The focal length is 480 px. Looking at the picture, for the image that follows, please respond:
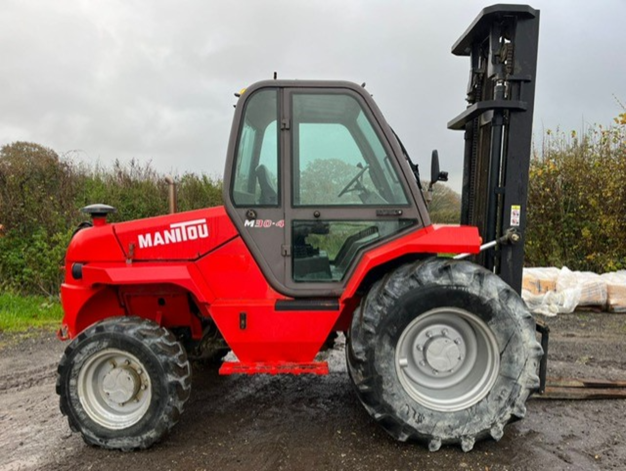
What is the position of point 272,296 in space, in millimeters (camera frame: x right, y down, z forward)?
(-289, 437, 3439)

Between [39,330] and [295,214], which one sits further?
[39,330]

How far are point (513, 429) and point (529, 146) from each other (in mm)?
2124

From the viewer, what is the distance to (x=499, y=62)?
380 centimetres

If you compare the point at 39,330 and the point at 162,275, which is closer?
the point at 162,275

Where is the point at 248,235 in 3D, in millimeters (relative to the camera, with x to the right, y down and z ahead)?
(-458, -2, 3416)

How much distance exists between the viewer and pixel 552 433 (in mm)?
3500

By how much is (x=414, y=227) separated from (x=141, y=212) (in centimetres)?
781

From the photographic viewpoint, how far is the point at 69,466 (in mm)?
3139

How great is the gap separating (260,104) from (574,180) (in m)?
7.77

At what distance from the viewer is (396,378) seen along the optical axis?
10.6 ft

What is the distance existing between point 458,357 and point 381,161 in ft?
4.81

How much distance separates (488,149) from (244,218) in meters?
2.11

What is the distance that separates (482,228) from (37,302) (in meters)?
7.47

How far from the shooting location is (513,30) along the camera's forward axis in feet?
12.1

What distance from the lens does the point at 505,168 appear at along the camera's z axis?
3793mm

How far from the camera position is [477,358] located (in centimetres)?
339

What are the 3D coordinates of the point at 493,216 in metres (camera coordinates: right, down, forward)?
(1.45, -0.15, 3.87)

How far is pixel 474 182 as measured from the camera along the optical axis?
14.2ft

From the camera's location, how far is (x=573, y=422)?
3.67 metres
